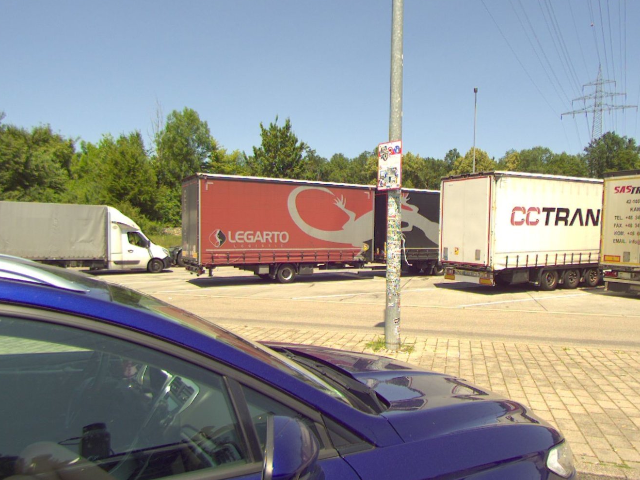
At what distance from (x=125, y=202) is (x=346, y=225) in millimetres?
19371

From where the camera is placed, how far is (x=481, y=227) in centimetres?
1602

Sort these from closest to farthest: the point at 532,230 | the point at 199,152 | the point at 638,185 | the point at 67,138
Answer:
the point at 638,185, the point at 532,230, the point at 199,152, the point at 67,138

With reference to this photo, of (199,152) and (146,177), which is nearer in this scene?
(146,177)

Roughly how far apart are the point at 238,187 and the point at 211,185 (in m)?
1.05

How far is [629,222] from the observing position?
49.9 feet

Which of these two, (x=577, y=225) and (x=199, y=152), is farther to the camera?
(x=199, y=152)

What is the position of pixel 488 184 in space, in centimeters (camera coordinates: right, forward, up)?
(556, 1570, 173)

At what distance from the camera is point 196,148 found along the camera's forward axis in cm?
4192

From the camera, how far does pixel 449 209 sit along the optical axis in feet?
56.7

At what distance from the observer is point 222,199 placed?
58.5 ft

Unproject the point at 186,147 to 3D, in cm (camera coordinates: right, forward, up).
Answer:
(-1125, 4083, 749)

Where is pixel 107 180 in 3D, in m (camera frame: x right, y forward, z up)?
(-16.22, 37.10, 4.38)

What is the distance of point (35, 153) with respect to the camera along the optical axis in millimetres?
40484

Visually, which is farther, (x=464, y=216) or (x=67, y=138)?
(x=67, y=138)

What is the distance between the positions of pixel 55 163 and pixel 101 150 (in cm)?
382

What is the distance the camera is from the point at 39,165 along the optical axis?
1504 inches

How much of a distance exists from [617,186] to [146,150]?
4083 centimetres

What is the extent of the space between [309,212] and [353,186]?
237 centimetres

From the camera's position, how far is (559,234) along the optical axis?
688 inches

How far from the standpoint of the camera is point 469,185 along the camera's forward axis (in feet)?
53.9

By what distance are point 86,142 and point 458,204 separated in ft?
130

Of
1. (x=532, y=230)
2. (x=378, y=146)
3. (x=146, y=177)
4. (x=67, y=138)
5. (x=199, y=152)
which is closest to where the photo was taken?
(x=378, y=146)
